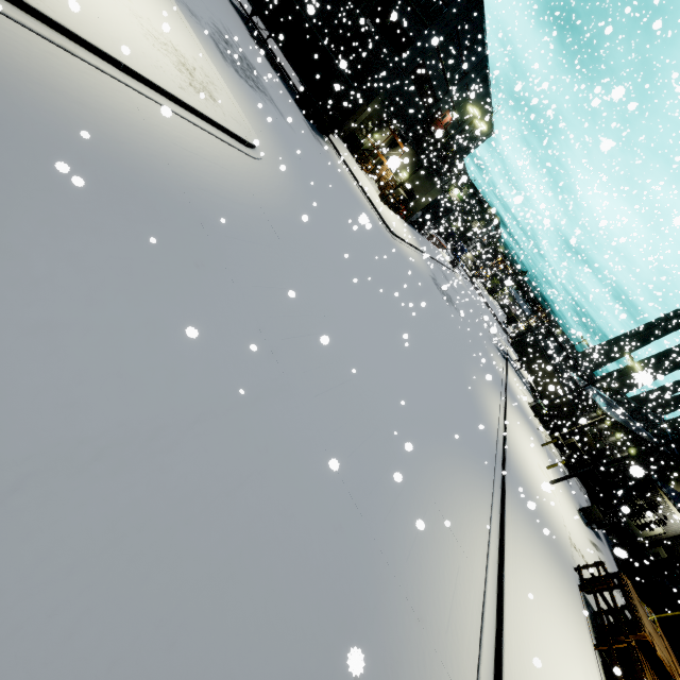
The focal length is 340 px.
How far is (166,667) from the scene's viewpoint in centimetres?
309

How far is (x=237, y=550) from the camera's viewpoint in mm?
4148

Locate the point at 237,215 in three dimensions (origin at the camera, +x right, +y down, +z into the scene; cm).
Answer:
(-266, -324, 884)

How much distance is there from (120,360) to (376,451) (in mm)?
5589

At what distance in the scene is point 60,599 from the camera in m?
2.81

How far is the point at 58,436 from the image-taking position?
3395 mm

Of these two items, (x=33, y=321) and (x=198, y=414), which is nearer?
(x=33, y=321)

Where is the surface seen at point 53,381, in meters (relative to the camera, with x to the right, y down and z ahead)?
(-3.04, 0.45, 3.61)

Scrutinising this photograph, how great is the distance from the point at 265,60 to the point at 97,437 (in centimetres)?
3112

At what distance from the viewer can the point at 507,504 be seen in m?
12.2

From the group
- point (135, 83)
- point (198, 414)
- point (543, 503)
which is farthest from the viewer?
point (543, 503)

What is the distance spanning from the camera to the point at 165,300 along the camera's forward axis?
5.40 m

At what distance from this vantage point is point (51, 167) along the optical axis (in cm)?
510

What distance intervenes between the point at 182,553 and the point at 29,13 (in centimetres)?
994

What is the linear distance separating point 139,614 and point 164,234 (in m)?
5.61

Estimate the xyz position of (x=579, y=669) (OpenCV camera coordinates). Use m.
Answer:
(6.64, 9.14, 9.42)

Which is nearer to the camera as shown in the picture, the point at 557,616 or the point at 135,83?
the point at 135,83

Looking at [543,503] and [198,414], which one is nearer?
[198,414]

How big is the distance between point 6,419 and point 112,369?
1117mm

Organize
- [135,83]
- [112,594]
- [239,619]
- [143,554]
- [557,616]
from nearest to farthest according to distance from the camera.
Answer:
[112,594] → [143,554] → [239,619] → [135,83] → [557,616]

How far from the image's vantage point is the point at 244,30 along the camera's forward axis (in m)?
25.7

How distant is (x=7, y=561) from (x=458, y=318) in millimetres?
31799

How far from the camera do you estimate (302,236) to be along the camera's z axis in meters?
11.6
